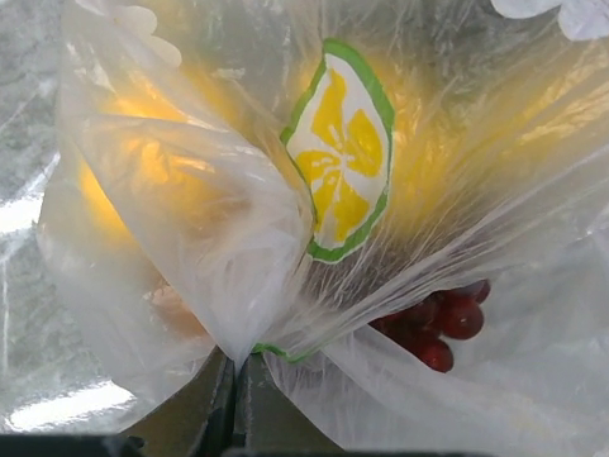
Keeping the red fruit at (458, 322) where it is, which way must the plastic bag at (315, 157) be moved to reach it, right or left?
right
Is the red fruit at (458, 322) narrow enough to fit between gripper fingers that open to 5.1 cm?
Yes
Moving the plastic bag at (315, 157) toward the red fruit at (458, 322): up or down, as seen in the picture?
down
